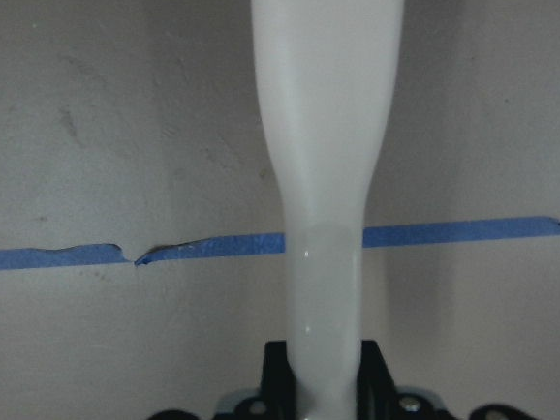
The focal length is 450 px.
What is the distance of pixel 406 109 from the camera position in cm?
17.5

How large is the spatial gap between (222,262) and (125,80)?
0.280 ft

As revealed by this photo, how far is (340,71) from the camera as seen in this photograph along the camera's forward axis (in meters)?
0.112

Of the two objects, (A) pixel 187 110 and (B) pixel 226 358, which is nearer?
(A) pixel 187 110

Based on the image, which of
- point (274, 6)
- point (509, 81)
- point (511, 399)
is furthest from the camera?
point (511, 399)

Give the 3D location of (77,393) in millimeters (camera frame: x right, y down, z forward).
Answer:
(-104, 94, 231)

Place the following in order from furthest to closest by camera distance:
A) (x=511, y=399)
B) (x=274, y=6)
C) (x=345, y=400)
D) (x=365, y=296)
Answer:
(x=511, y=399)
(x=365, y=296)
(x=345, y=400)
(x=274, y=6)

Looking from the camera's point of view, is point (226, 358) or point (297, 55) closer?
point (297, 55)

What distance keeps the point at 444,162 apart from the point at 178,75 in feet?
0.363

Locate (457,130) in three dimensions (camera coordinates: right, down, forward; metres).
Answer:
(0.071, -0.032, 0.178)

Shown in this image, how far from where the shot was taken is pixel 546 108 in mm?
174

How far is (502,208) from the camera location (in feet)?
0.627

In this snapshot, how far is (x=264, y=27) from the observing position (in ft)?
0.368

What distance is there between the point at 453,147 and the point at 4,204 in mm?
188

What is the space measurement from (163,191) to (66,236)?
49 mm

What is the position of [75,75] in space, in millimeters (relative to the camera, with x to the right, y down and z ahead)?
(-77, -51, 170)

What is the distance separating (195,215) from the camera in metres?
0.193

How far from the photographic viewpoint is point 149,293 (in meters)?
0.208

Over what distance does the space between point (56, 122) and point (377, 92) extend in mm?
128

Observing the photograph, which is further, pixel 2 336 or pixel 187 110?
pixel 2 336

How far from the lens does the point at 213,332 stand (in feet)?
0.710

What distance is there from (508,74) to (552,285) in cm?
10.3

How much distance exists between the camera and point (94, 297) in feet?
0.685
